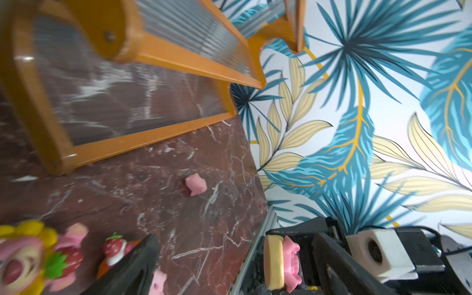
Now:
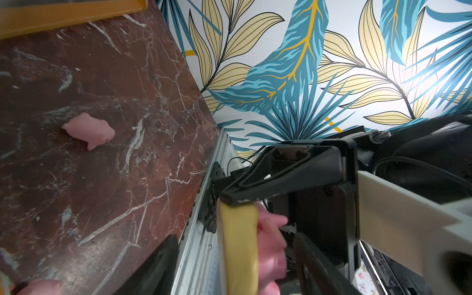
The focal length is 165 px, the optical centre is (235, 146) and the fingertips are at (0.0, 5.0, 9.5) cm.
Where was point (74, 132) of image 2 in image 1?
[188, 183]
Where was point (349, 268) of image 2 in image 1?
out of view
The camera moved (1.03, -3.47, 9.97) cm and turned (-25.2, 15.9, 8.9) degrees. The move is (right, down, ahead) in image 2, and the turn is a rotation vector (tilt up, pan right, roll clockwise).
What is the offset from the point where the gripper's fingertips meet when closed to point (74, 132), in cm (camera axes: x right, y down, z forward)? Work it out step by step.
Match in image 1: (188, 183)
Lens distortion: small
With the camera's turn undone = (188, 183) rotated by (25.2, -15.9, -8.9) degrees = (135, 121)
Disparity in x = 135 − 74 = 61 px
Pixels from centre = 135 − 235 = -100 px
Depth = (focal length × move right − pixels from centre × move ahead) / disparity = (165 × 1.03 − (-100) × 9.97) / 61 = (169.95 − (-997)) / 61 = 1166.95 / 61 = 19.1 cm
Right of the camera = (x − centre x) × depth / focal length = (74 − 235) × 19.1 / 165 = -18.6 cm
Down from the camera = (y − centre y) × depth / focal length = (132 − 146) × 19.1 / 165 = -1.6 cm
Offset = (right, down, depth) − fingertips = (-18.6, -1.6, 19.1) − (0.0, 5.0, 9.5) = (-18.6, -6.6, 9.6) cm
Between the fingers? no
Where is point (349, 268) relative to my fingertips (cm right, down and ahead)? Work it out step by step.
Match in image 1: out of view, so can't triangulate
Estimated depth ≈ 12.0 cm
Right of the camera ≈ 8.3 cm
Down from the camera ≈ 8.3 cm
Offset = (right, down, depth) − fingertips = (8.3, 8.3, 12.0) − (0.0, 5.0, 9.5) = (8.3, 3.3, 2.5) cm
Between the fingers? no
